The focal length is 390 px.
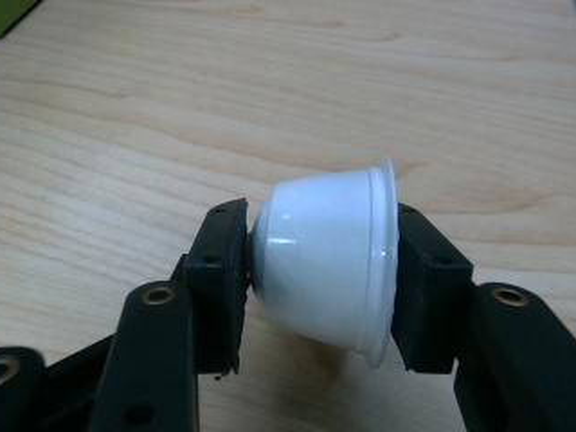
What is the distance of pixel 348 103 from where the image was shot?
185mm

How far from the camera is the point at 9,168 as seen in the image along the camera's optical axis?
14.8 centimetres

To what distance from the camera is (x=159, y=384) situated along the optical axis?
50mm

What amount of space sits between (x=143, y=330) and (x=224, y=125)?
0.125 meters

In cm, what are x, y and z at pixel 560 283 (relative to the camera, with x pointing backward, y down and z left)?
(-14.2, 2.4, -9.6)

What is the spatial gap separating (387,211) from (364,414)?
0.064 meters

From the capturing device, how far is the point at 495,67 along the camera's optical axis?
0.211m

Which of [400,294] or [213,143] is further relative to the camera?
[213,143]

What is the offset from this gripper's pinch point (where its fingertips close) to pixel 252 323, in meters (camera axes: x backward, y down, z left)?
(-0.010, 0.025, 0.015)

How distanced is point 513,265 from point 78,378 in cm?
14.2

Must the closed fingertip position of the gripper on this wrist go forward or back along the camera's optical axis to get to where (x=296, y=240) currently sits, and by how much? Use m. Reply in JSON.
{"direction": "back", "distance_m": 0.027}

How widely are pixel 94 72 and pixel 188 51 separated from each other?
47 mm

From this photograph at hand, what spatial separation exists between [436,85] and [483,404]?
16.8cm

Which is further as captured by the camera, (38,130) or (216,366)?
(38,130)

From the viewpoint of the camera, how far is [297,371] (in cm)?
11.7

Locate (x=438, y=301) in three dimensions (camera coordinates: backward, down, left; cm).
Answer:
(-7.4, 1.6, -2.8)

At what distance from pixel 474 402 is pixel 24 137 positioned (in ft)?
0.592

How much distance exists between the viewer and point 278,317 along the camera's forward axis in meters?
0.091

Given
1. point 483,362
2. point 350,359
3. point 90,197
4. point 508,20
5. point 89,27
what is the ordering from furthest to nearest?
1. point 508,20
2. point 89,27
3. point 90,197
4. point 350,359
5. point 483,362

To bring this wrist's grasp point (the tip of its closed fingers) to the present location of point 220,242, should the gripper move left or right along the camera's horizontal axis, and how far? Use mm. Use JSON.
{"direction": "left", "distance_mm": 18}

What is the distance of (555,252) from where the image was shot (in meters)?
0.149

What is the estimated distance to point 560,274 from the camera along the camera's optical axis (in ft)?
0.471

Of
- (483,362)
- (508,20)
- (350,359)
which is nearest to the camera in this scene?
(483,362)

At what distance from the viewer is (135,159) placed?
0.156 m

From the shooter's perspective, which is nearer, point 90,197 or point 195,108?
point 90,197

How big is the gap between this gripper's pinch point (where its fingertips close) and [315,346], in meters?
0.033

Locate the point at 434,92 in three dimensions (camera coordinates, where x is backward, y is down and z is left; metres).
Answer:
(-0.195, -0.061, -0.072)
